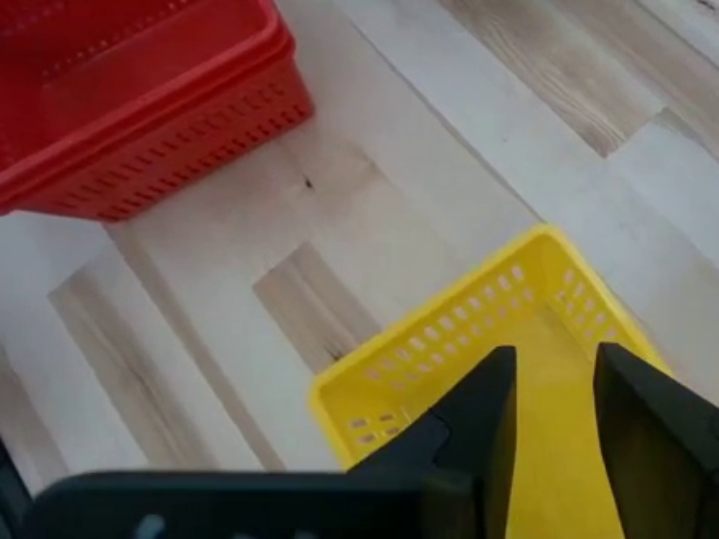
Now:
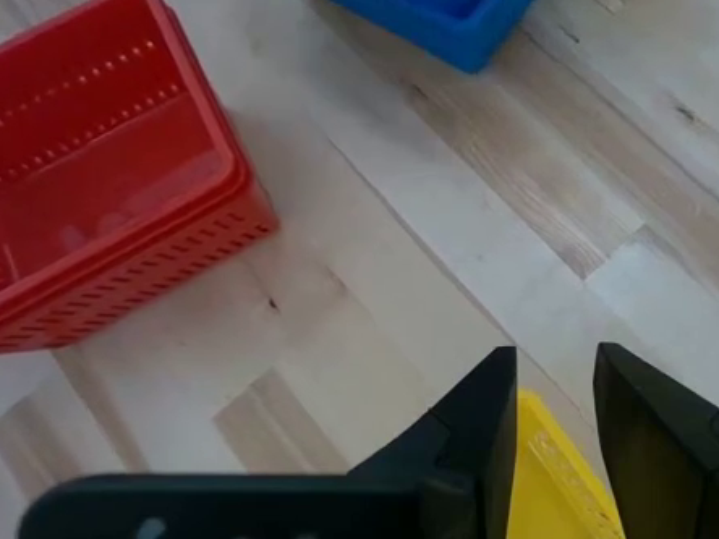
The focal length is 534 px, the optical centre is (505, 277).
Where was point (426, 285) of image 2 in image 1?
[454, 164]
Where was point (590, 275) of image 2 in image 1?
[611, 154]
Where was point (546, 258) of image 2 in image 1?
[569, 138]
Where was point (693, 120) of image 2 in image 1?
[715, 11]
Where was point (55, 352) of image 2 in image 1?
[108, 227]
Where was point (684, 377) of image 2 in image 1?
[700, 246]
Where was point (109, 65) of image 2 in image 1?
out of view
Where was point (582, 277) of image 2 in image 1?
[603, 156]
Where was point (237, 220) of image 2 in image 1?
[276, 94]
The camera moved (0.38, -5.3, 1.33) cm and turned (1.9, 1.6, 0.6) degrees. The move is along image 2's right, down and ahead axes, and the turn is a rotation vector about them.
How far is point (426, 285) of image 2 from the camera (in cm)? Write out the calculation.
Match in image 1: (454, 164)
Lens distortion: small
Corrected for the turn = (454, 164) rotated by (-1.9, -1.6, -0.6) degrees = (438, 183)
Shift in y = 183 - 285 = -102 px
Pixels from centre = 183 - 277 = -94 px
Depth = (focal length * move down - pixels from centre * move ahead) / shift = (534 * (-5.3) - (-94) * 1.33) / (-102) = (-2830.2 - (-125.02)) / (-102) = -2705.18 / (-102) = 26.5 cm
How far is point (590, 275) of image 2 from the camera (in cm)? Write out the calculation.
Match in image 1: (611, 154)
Lens distortion: small
Corrected for the turn = (611, 154) rotated by (-1.9, -1.6, -0.6) degrees = (594, 172)
Shift in y = 172 - 275 = -103 px
Pixels from centre = 172 - 277 = -105 px
Depth = (focal length * move down - pixels from centre * move ahead) / shift = (534 * (-5.3) - (-105) * 1.33) / (-103) = (-2830.2 - (-139.65)) / (-103) = -2690.55 / (-103) = 26.1 cm
